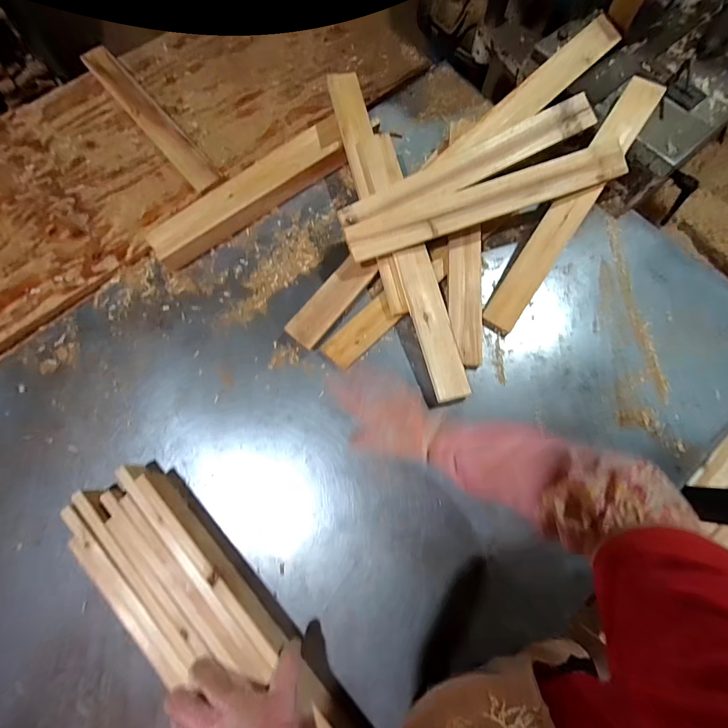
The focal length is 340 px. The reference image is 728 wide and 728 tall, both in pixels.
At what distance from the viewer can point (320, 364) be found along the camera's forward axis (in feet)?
1.98

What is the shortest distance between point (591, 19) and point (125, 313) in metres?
1.01

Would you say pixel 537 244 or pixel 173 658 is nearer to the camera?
pixel 173 658

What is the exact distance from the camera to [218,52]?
2.487ft

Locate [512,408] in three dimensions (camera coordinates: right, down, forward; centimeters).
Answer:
(25.2, 7.6, 58.3)

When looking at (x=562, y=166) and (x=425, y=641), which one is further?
(x=562, y=166)

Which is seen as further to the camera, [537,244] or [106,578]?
[537,244]

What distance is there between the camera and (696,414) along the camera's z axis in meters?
0.56

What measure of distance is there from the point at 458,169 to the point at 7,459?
0.89m

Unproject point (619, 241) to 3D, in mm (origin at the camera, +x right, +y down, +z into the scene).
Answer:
(495, -236, 665)

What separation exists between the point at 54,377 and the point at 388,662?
692 mm

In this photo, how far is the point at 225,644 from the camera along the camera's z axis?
0.45 metres

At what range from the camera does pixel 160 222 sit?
2.090ft

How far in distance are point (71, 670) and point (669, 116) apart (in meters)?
1.32

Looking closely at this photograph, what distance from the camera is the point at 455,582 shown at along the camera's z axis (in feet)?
1.69

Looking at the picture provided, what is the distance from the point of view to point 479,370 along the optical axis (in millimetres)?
601

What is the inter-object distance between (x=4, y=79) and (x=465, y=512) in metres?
1.82

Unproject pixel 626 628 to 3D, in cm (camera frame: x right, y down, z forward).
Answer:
(16.1, 16.2, 21.1)

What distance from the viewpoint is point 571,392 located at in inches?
23.22

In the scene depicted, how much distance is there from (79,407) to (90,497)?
0.17m

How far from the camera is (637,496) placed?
0.28 meters
